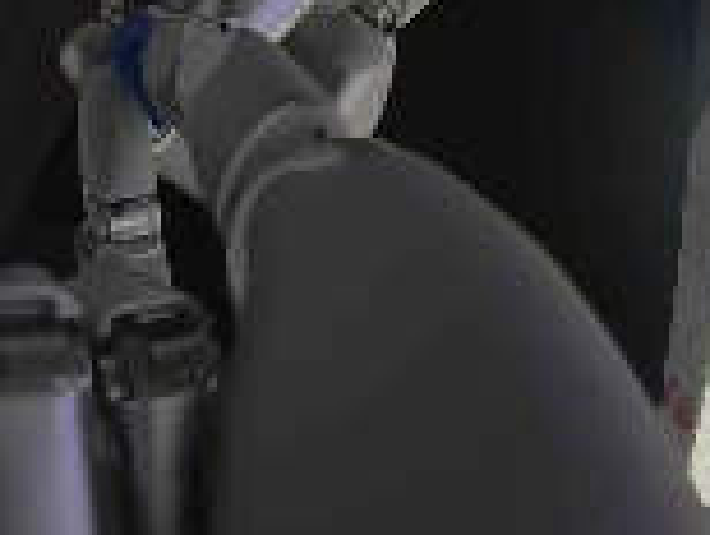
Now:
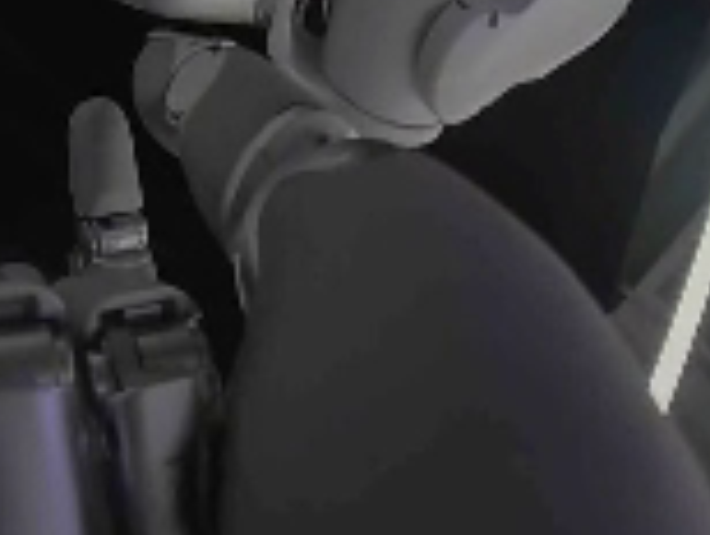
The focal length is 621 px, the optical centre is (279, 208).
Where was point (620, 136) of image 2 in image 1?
[660, 20]
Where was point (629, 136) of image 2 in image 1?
[669, 16]
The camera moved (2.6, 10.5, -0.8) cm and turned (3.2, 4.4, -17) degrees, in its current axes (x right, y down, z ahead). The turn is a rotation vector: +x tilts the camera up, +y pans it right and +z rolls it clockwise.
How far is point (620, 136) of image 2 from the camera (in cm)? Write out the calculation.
In image 1: (660, 20)
Lens distortion: too large to triangulate
Depth by eye: about 119.8 cm
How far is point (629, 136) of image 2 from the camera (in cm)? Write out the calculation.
In image 1: (669, 16)
Lens distortion: too large to triangulate
Depth by eye: about 120.9 cm
